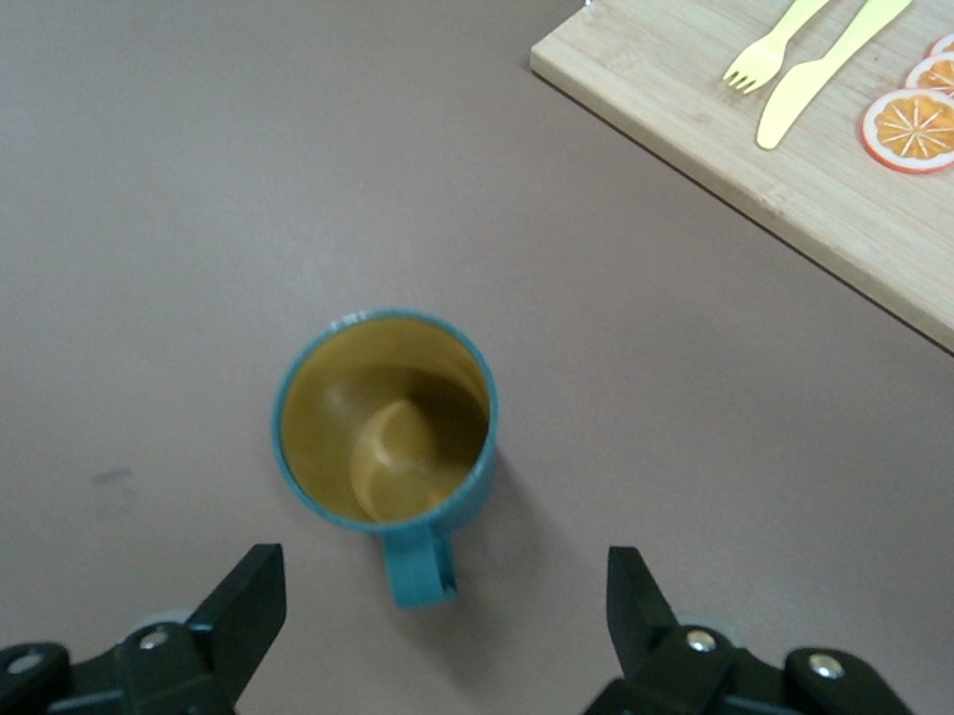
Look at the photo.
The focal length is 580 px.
If the gripper must avoid moving toward the cup, should it shift left or right in the camera image?
right

Would you agree or disagree that, from the camera's view, the cup is not on the gripper's right?
agree

Would the handle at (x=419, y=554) lead if the cup and the handle got reeled in toward the camera together?
yes

With equal real widths, which would appear wider in the image: the cup or the handle?
the handle

